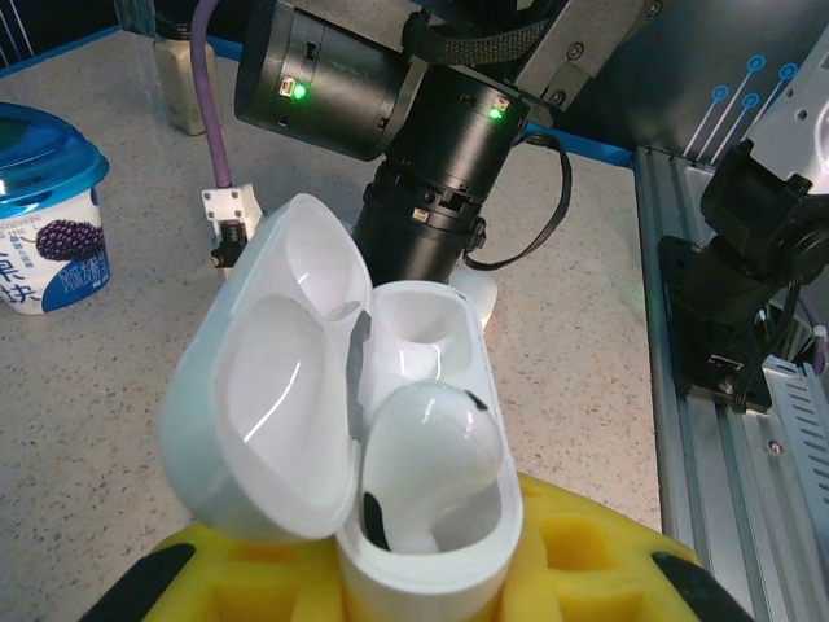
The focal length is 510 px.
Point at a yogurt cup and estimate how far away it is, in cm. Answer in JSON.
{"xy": [45, 220], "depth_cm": 29.2}
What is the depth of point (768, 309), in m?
0.457
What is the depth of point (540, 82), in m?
0.195
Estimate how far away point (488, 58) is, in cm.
19.2
